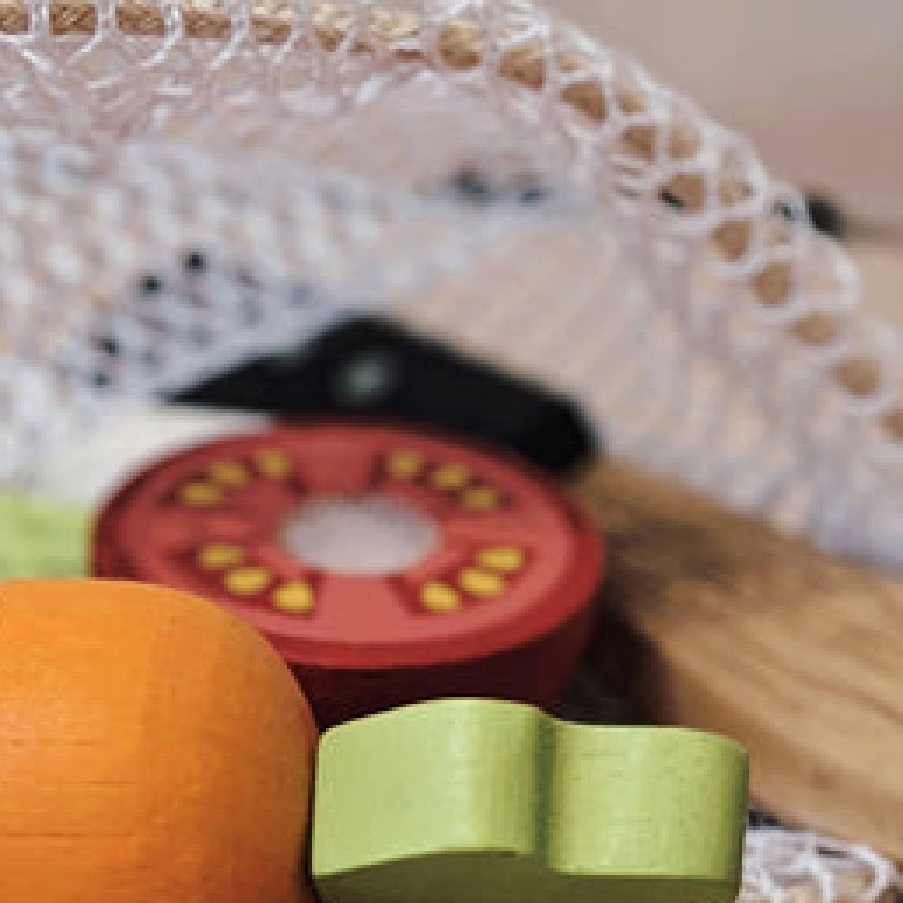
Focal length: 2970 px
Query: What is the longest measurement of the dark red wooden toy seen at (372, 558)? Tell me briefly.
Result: around 2 in
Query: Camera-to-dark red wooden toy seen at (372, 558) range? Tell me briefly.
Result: 11 in, roughly.
